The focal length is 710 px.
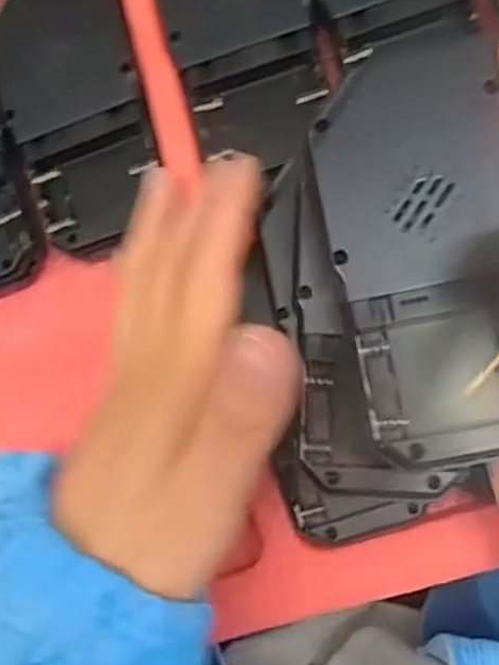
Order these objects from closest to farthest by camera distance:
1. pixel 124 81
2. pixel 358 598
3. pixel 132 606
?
pixel 132 606, pixel 358 598, pixel 124 81

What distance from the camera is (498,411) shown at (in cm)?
20.6

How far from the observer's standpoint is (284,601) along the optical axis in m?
0.256

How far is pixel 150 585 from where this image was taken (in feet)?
0.620

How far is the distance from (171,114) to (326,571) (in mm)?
185

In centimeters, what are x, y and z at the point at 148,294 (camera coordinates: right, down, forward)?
(-3.4, -1.2, 23.7)

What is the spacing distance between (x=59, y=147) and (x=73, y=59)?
0.035 metres

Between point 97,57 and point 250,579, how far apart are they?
0.211m

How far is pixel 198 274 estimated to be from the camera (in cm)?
23.0

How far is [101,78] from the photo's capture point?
0.941 feet

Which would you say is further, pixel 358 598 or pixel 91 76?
pixel 91 76

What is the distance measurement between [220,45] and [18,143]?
8.8cm

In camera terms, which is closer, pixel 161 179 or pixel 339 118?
pixel 339 118

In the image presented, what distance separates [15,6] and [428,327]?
21.5 centimetres

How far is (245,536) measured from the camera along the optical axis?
0.259 meters

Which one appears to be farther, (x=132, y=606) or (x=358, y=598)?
(x=358, y=598)

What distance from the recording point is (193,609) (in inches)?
7.83

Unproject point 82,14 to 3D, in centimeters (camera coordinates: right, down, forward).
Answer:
(-6.7, -12.6, 29.1)

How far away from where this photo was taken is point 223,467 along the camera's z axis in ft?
0.598

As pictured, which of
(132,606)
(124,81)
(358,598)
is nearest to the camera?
(132,606)

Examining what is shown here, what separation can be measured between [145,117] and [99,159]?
0.025 metres

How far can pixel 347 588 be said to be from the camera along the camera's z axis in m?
0.255

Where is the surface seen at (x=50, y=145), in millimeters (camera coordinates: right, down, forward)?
(-80, -75, 290)
